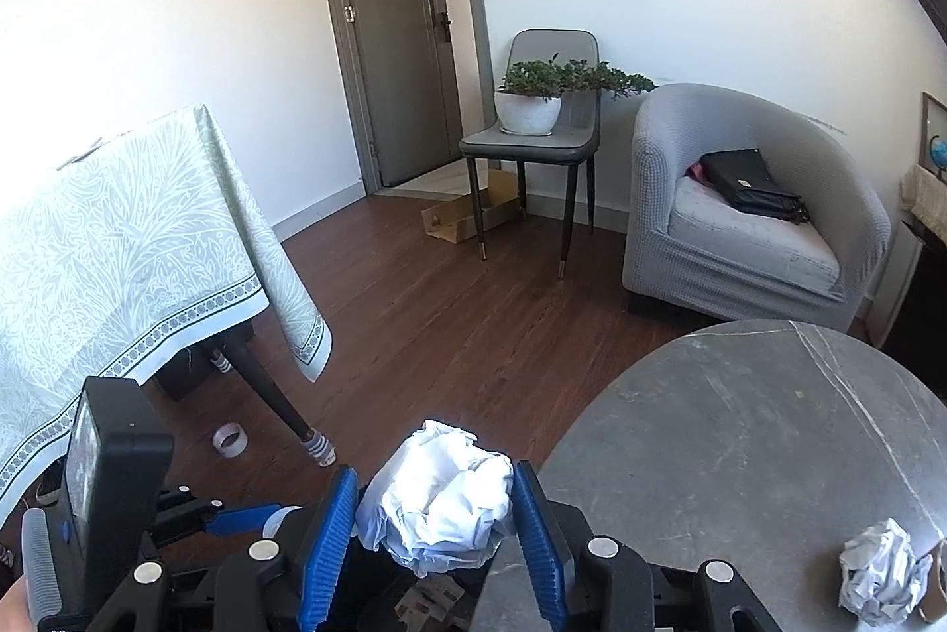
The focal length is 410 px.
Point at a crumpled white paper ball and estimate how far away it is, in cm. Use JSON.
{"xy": [440, 504], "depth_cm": 9.9}
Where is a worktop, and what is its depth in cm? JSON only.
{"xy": [731, 448], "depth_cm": 17.3}
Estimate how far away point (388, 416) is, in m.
0.926
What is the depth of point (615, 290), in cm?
117.6
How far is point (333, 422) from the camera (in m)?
0.934
